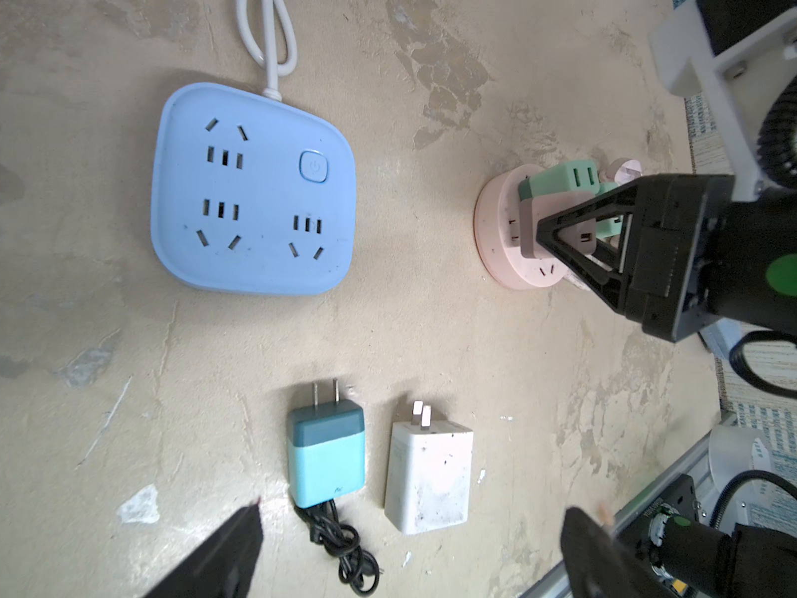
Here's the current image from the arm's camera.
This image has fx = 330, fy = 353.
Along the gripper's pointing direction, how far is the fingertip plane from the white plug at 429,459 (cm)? Around 8.4 centimeters forward.
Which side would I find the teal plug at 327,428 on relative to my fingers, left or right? I'm going with left.
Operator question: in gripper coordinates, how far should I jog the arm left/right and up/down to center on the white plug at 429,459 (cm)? It's 0.9 centimeters right and 10.0 centimeters down.
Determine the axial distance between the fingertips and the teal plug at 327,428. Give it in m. I'd say 0.072 meters.
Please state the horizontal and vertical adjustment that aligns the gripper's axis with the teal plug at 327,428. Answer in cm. Move the gripper 4.9 centimeters left and 6.1 centimeters down.
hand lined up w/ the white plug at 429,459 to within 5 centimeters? no
